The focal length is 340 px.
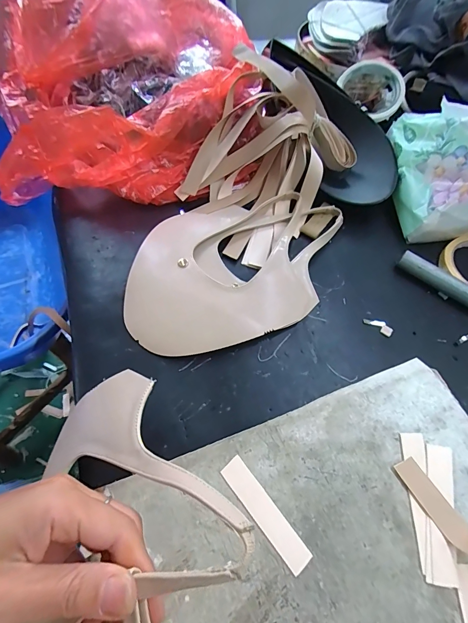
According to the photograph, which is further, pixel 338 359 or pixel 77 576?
pixel 338 359

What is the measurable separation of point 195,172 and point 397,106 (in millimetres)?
300

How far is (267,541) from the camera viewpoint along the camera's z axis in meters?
0.23

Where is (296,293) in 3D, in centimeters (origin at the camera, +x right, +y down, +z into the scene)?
(6.4, -1.8, 35.0)

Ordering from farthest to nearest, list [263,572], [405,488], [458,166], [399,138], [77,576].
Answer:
[399,138]
[458,166]
[405,488]
[263,572]
[77,576]

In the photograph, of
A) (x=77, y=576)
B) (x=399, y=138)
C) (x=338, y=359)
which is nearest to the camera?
(x=77, y=576)

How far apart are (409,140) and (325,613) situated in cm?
46.3

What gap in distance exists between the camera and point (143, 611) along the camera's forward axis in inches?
6.09

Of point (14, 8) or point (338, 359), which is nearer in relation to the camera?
point (338, 359)

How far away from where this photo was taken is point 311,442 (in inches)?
10.43

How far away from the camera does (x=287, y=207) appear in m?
0.42

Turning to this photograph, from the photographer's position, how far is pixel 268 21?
1261 millimetres

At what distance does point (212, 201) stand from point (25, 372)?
86.7cm

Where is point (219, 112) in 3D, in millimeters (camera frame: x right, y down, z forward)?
(-17, -237, 411)

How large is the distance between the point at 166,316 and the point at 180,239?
0.09 meters

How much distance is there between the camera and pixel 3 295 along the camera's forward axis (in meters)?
0.62

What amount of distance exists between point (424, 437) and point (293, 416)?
0.10 meters

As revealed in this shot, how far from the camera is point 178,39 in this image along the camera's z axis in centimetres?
47.7

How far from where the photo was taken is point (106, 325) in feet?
1.06

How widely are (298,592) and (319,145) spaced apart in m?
0.46

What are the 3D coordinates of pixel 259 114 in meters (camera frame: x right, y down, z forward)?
(0.031, -0.238, 0.416)

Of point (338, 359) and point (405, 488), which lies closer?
point (405, 488)

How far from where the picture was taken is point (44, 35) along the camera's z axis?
447 millimetres
